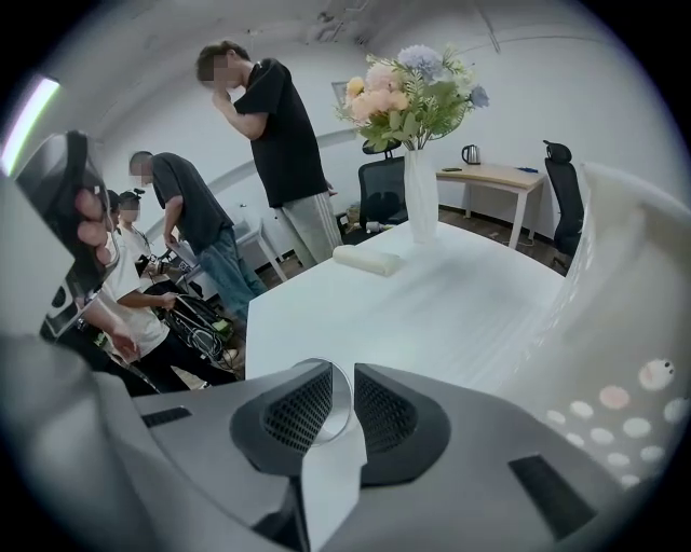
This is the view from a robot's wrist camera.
i need the depth for point (343, 279)
A) 217 mm
B) 130 mm
C) 362 mm
D) 604 mm
-> C)
Which of these two is further from the camera: point (415, 258), point (374, 246)?
A) point (415, 258)
B) point (374, 246)
-> B)
Does the camera see point (479, 209) at a greater distance than point (278, 168)?
A) No
B) Yes
-> B)
the depth at point (336, 176)?
A) 4397 mm
B) 2168 mm
-> B)
